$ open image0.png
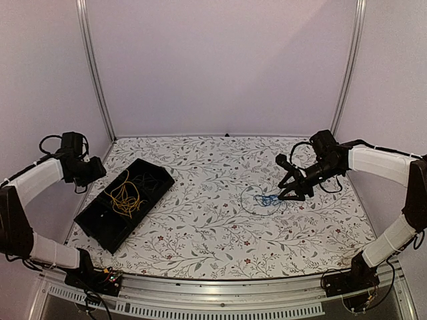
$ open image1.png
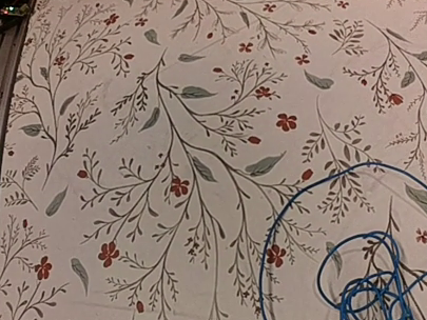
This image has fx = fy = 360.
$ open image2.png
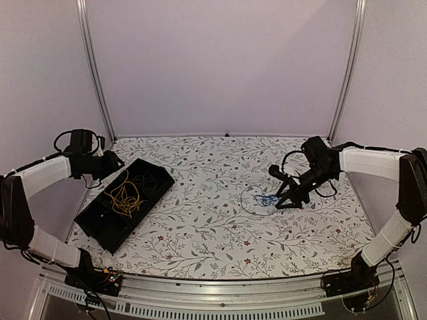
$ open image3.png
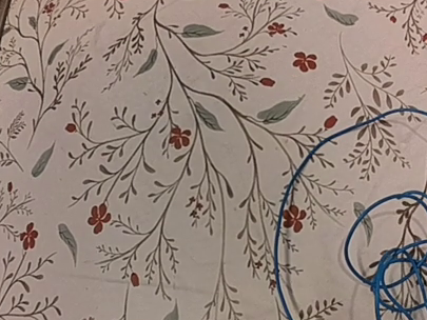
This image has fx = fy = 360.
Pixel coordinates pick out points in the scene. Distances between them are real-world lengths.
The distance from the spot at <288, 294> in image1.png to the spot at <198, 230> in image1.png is 7.6 cm.
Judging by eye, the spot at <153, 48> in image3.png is 26.4 cm from the camera.
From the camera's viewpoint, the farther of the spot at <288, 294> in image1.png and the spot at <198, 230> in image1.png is the spot at <198, 230> in image1.png.
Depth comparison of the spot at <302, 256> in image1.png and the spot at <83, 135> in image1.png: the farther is the spot at <83, 135> in image1.png.
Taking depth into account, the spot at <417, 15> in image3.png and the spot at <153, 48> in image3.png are 20.0 cm apart.
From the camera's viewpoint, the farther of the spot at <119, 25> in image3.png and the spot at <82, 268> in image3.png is the spot at <119, 25> in image3.png.
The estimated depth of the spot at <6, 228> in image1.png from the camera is 28.9 cm.
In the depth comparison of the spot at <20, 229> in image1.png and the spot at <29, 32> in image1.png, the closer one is the spot at <20, 229> in image1.png.
